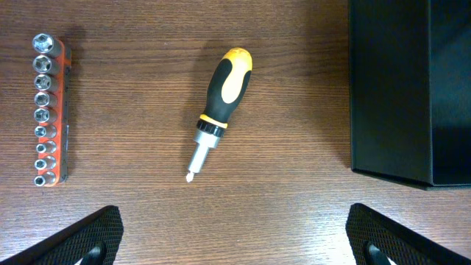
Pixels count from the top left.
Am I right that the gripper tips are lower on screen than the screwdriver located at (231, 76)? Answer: Yes.
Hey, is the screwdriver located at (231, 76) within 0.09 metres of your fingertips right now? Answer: No.
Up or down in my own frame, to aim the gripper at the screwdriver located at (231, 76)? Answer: Up.
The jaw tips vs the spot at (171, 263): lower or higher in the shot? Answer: Higher.
